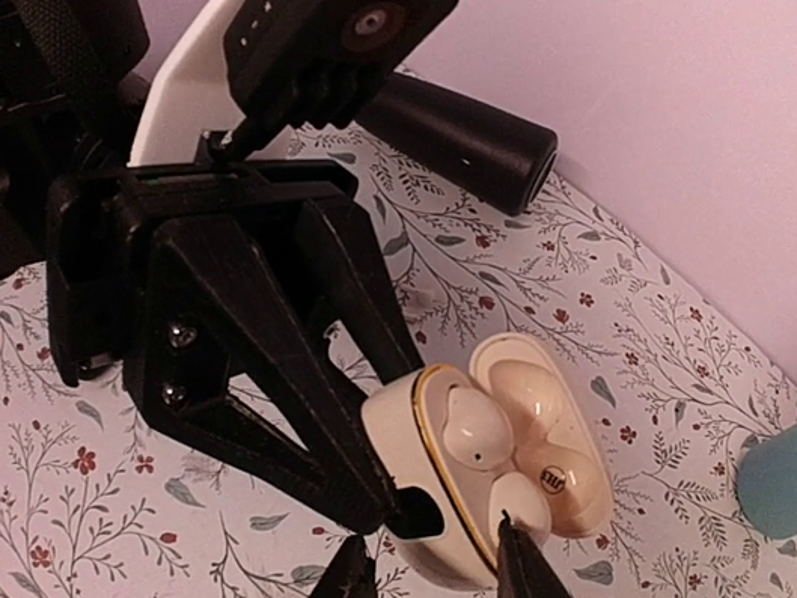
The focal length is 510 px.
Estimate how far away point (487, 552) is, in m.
0.093
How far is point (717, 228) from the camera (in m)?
0.493
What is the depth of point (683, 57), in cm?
43.1
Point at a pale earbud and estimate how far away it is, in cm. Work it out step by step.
Position in the image: (478, 436)
Edges: (478, 390), (478, 470)
Span in pixels = 470 − 390 = 80 px
Actual span ≈ 1.6 cm
Depth = focal length × actual span ÷ span in pixels = 510 × 1.6 ÷ 80 = 10.2 cm
